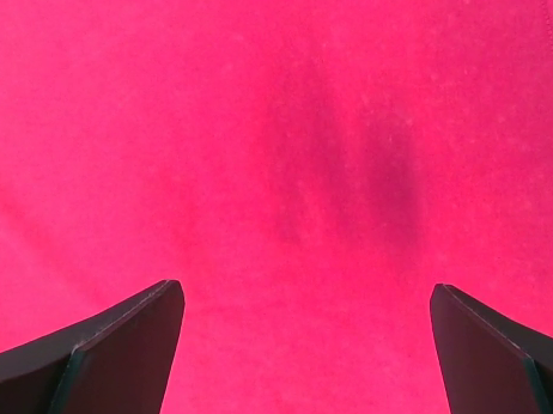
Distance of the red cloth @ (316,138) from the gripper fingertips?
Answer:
11.0 centimetres
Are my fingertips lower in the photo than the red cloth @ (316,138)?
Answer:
yes
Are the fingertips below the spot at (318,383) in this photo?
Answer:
no
